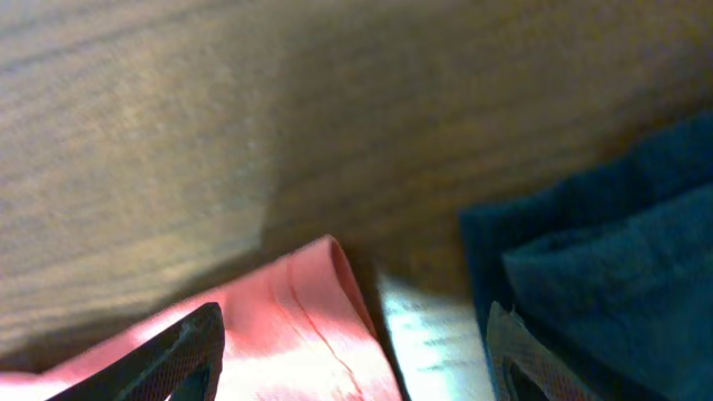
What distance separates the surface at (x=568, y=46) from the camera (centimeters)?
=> ~9.5 centimeters
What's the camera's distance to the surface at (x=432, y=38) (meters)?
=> ~0.100 meters
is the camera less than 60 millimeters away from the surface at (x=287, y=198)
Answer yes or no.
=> No
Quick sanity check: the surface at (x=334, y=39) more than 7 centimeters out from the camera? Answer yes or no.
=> Yes
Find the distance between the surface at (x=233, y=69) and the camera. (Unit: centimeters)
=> ~11.1 centimeters
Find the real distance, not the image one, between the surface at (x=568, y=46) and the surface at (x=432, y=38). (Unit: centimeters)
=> ~3.5 centimeters
